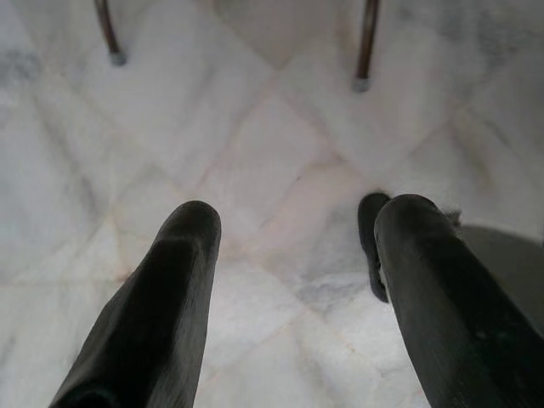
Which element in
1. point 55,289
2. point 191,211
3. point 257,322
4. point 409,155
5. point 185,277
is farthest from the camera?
point 55,289

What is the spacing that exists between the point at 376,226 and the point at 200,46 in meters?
0.622

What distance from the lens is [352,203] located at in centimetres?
60.3

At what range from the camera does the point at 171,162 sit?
654 millimetres

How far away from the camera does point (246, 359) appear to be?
0.655 meters

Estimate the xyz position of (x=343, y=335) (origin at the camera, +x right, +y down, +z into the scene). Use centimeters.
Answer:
(12.5, 24.0, 62.0)

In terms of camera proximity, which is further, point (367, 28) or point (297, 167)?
point (297, 167)

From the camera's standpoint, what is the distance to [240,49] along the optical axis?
24.36 inches

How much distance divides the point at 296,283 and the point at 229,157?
0.849 feet

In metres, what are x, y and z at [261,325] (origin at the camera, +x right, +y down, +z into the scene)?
(-0.025, 0.232, 0.645)

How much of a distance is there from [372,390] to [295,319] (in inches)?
7.40

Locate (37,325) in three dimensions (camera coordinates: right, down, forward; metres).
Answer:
(-0.507, 0.266, 0.737)

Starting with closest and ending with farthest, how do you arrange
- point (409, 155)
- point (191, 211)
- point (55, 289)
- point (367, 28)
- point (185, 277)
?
point (185, 277) → point (191, 211) → point (367, 28) → point (409, 155) → point (55, 289)

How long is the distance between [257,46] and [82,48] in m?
0.346

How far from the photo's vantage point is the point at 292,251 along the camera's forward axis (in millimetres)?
625

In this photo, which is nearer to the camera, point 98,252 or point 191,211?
point 191,211

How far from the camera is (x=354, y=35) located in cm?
58.6

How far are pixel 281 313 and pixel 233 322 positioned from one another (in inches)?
3.77

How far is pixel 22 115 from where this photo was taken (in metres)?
0.701

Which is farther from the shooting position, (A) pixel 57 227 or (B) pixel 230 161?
(A) pixel 57 227

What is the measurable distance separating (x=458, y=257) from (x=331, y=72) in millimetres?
579

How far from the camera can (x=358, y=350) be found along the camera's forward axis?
61.8 cm

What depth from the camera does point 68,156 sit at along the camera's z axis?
2.264ft
